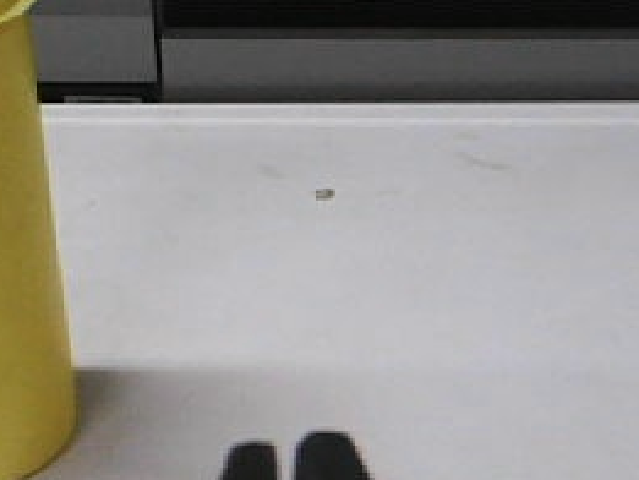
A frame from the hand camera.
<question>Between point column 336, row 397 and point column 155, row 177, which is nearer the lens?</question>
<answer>point column 336, row 397</answer>
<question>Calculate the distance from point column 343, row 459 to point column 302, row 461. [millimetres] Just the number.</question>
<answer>5</answer>
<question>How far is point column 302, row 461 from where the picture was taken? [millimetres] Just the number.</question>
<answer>110</answer>
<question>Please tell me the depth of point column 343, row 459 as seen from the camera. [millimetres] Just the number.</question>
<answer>107</answer>
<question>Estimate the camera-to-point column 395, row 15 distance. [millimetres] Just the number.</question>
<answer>590</answer>
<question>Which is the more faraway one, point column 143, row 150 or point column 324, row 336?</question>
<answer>point column 143, row 150</answer>
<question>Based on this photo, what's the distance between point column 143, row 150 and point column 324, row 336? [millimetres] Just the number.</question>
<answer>167</answer>
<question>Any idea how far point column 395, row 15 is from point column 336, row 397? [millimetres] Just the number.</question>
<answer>254</answer>
